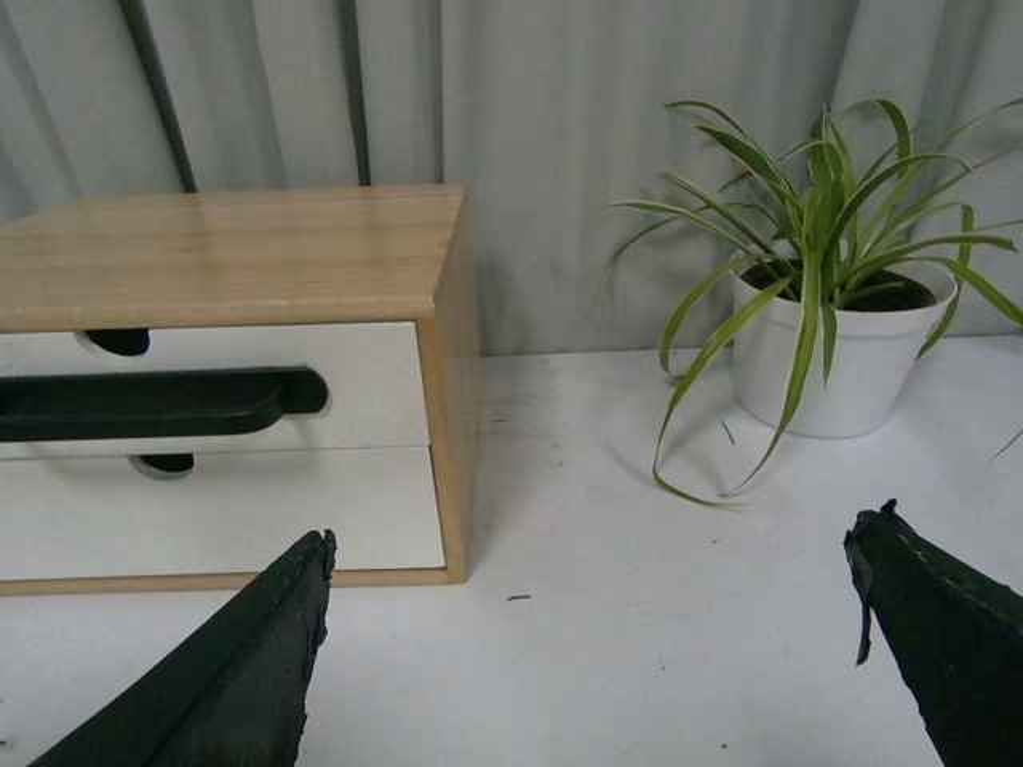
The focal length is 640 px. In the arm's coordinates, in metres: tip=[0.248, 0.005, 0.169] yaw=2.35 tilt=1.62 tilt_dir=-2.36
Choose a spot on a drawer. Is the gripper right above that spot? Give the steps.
Drawer: pixel (93, 518)
Going straight down, the gripper lands: below the image
Gap right in the image: about -0.286 m
Gap up in the image: about 0.244 m
Image right, in the arm's axes = (cos(yaw), sin(yaw)) = (cos(2.35), sin(2.35)) = (-0.703, 0.711)
Image up, in the arm's axes = (-sin(yaw), cos(yaw)) = (-0.711, -0.703)
Move = gap right * image right + gap up * image up = -0.286 * (-0.703, 0.711) + 0.244 * (-0.711, -0.703) = (0.028, -0.375) m
Target = tip + move = (0.248, 0.005) + (0.028, -0.375) = (0.276, -0.370) m
Length of the move = sqrt(0.028^2 + (-0.375)^2) = 0.376 m
Lined up (within 0.02 m)? 0.376 >= 0.02, so no
